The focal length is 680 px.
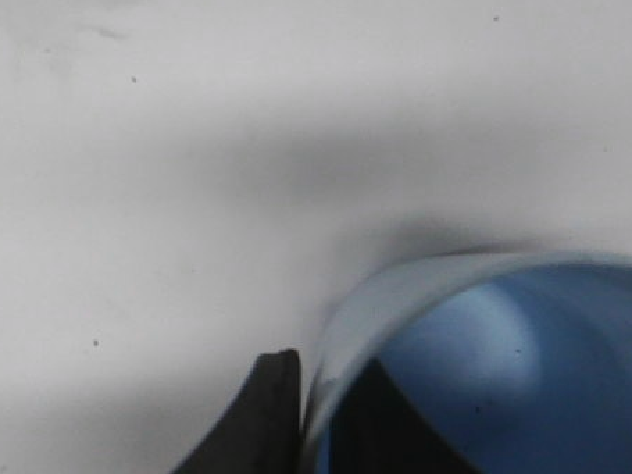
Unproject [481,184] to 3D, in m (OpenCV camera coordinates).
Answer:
(0.041, -0.013, 0.171)

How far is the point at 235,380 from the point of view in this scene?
0.549 feet

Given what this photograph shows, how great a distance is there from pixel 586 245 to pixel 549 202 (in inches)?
0.58

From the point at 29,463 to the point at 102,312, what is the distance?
40 mm

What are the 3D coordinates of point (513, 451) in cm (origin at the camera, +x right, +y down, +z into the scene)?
(4.9, 5.3, 16.8)

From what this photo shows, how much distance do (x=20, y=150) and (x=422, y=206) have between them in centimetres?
9.8

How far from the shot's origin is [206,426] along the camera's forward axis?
0.548 ft

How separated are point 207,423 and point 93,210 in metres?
0.059

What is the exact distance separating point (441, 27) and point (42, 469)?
0.144 metres

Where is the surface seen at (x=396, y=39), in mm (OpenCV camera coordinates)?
(20, -48, 168)

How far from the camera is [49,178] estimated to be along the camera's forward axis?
0.163m

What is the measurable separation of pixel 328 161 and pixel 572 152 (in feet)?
0.202

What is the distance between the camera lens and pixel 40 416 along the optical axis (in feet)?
0.538

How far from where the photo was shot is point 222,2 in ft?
0.539

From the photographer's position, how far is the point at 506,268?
0.550 feet

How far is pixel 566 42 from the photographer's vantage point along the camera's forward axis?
0.171 meters

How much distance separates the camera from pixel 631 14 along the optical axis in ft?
0.564

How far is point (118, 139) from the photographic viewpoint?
16.3 centimetres
